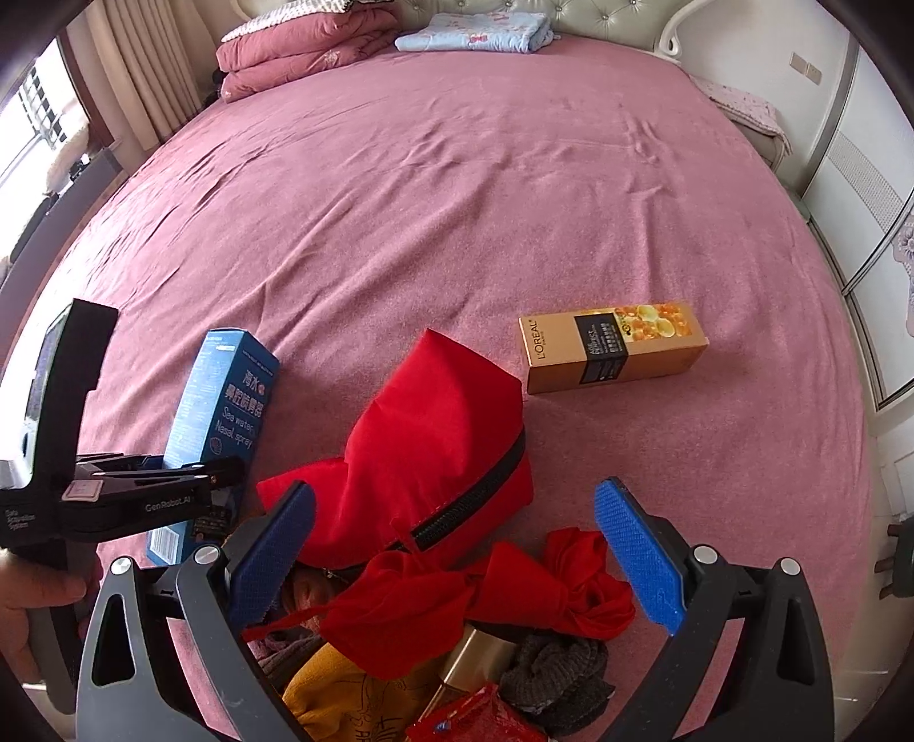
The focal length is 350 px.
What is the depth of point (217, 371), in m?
0.190
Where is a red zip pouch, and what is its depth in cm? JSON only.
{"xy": [433, 467], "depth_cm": 15.0}
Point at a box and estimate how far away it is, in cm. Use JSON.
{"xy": [636, 341], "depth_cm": 19.1}
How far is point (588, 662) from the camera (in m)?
0.124
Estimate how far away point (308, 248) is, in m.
0.296
